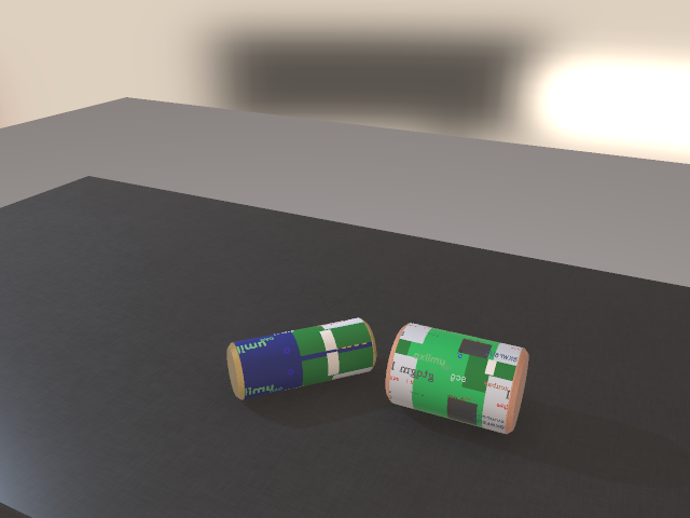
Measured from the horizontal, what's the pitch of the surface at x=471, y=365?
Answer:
36 degrees
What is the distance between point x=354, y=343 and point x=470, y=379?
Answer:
122 mm
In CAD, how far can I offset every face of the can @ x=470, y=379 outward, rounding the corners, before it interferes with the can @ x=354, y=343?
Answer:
27 mm
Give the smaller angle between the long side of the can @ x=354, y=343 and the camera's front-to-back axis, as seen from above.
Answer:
68 degrees
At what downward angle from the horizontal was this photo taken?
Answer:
25 degrees
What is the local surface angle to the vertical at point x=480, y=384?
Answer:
32 degrees
